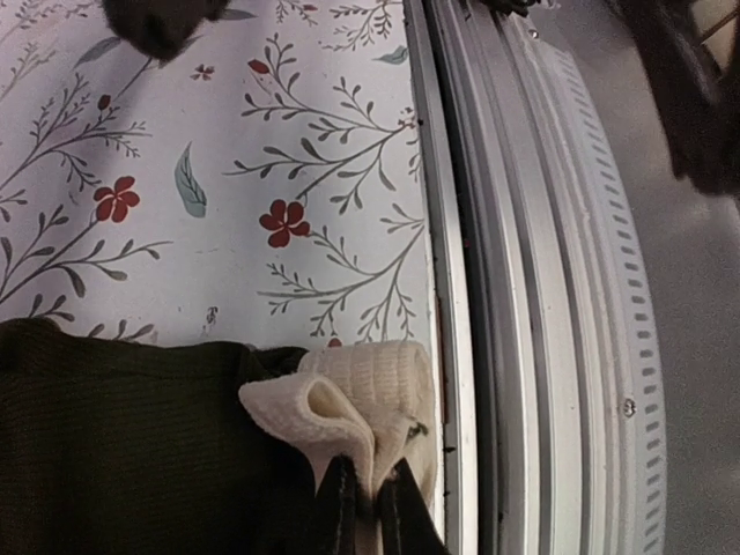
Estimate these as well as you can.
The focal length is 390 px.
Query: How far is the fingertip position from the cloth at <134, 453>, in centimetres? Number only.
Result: 6.2
